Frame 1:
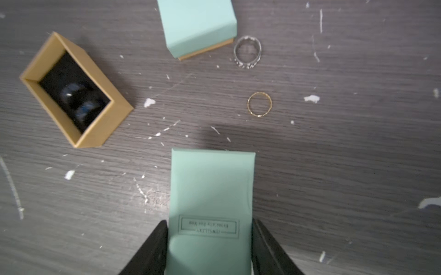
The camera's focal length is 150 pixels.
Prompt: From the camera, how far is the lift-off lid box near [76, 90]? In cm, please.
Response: Roughly 12.9 centimeters.

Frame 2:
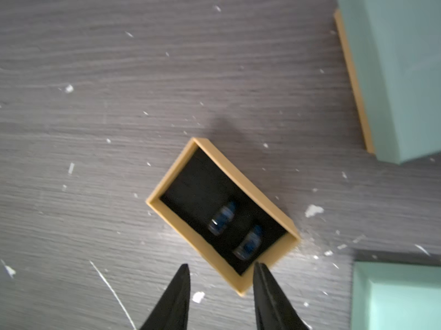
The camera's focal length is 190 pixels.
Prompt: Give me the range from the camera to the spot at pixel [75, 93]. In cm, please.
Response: Roughly 14.4 centimeters.

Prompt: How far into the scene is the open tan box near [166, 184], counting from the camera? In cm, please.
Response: Roughly 12.4 centimeters.

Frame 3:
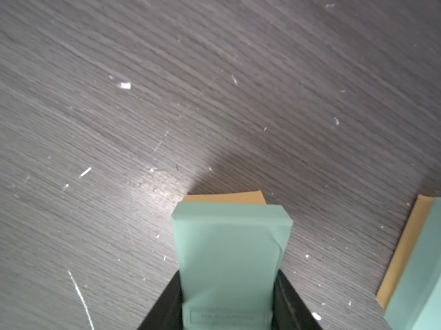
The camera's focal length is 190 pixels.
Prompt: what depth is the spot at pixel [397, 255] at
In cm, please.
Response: Roughly 11.4 centimeters.

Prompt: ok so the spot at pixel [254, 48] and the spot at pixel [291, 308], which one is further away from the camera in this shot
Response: The spot at pixel [254, 48].

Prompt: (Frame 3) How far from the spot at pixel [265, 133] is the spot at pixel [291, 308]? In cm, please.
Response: Roughly 7.8 centimeters.

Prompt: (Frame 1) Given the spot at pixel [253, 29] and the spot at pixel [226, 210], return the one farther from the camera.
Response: The spot at pixel [253, 29].

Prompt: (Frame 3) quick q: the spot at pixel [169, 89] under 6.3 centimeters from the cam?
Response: No.

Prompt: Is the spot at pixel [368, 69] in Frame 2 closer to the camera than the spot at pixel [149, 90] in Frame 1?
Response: Yes.

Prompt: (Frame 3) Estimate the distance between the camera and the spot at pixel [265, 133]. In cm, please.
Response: Roughly 11.0 centimeters.

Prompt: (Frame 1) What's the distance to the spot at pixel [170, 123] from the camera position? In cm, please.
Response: Roughly 13.7 centimeters.

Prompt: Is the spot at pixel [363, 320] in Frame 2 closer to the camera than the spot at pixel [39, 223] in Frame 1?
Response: Yes.

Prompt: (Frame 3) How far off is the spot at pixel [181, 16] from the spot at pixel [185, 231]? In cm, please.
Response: Roughly 9.9 centimeters.

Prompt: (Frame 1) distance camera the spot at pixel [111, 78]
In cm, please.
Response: Roughly 14.6 centimeters.

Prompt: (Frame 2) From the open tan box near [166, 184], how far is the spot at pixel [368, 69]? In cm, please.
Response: Roughly 12.3 centimeters.

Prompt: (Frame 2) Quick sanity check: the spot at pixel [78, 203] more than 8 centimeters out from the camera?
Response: Yes.

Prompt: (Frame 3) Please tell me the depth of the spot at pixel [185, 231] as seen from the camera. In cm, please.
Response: Roughly 7.3 centimeters.

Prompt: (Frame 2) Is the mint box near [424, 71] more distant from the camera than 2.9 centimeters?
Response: Yes.

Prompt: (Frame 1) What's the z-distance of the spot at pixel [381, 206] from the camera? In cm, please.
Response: Roughly 11.2 centimeters.

